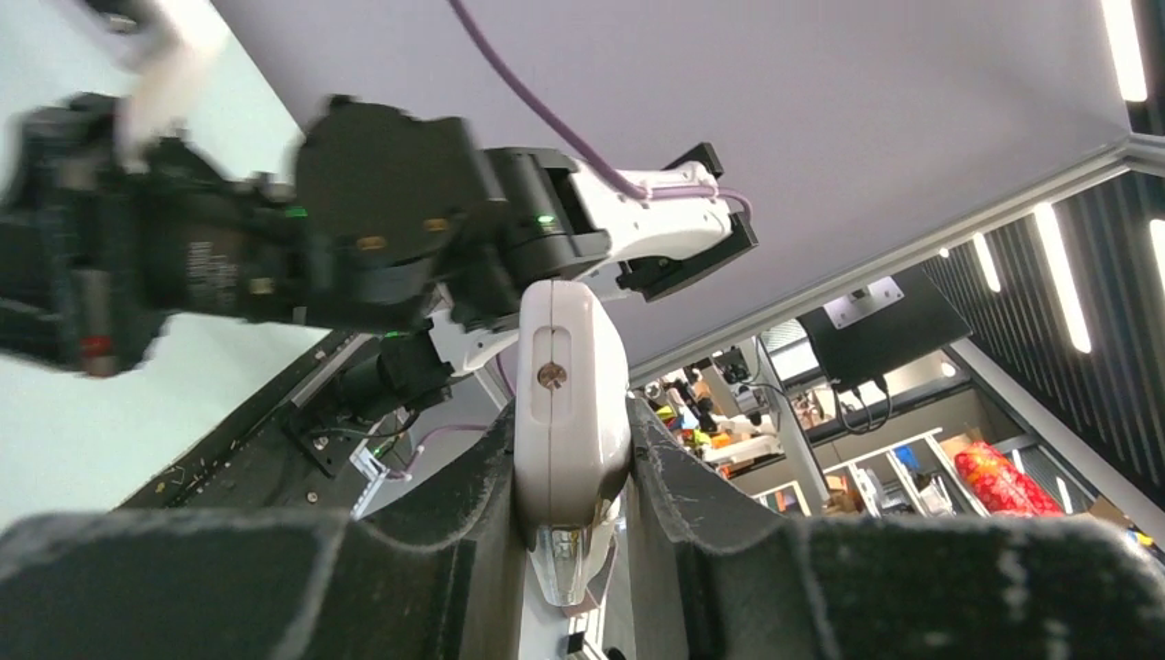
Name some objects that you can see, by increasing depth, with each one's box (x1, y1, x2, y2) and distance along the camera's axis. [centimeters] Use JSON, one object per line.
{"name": "black monitor", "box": [798, 267, 971, 392], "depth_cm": 93.5}
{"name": "fluorescent light", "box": [1034, 202, 1092, 353], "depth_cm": 334.8}
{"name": "metal shelving unit", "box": [754, 428, 988, 517], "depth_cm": 443.0}

